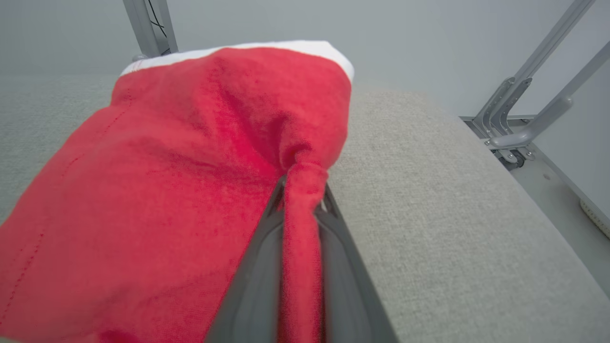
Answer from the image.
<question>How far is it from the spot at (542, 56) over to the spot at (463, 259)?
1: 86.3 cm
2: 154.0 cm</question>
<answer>1</answer>
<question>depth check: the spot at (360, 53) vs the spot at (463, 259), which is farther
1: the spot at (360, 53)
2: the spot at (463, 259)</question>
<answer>1</answer>
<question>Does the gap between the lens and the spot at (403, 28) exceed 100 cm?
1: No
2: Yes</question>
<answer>1</answer>
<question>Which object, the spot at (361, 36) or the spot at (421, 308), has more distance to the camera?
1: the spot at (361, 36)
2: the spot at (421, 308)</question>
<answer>1</answer>
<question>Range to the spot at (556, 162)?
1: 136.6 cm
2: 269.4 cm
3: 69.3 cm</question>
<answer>3</answer>
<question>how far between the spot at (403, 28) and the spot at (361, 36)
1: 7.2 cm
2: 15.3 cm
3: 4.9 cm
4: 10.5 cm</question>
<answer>4</answer>
